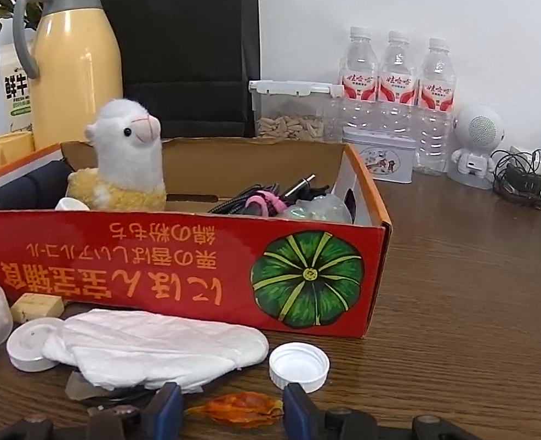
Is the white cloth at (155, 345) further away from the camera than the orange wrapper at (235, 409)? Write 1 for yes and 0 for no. 1
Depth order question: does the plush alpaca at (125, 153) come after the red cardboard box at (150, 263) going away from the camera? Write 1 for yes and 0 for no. 1
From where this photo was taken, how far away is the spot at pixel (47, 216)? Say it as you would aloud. Twenty-one centimetres
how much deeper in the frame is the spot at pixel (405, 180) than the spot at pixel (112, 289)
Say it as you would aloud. Thirty-four centimetres
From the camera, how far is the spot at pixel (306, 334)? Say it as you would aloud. Twenty-three centimetres
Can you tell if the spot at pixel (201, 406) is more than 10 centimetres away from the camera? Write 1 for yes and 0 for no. 1
